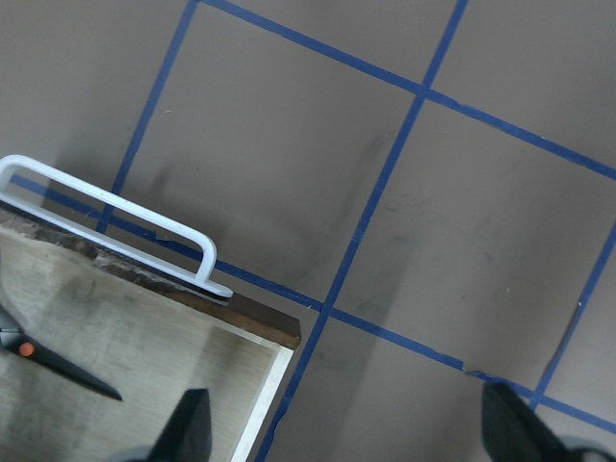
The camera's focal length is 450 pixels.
[request] Tell me the horizontal and vertical moves to align the end effector with the white bar handle @ (x=13, y=163). Report lengths in cm. Roughly is fine.
[reply] 22 centimeters left; 9 centimeters up
[request] How far are you from the scissors @ (x=15, y=342)? Measure from the fingertips. Report lengths in cm. Roughly is fine.
[reply] about 29 centimeters
[request] How deep is the white bar handle @ (x=13, y=163) relative to the fingertips, in the gripper's pointing direction? Report lengths in cm. Roughly is fine.
[reply] about 16 centimeters
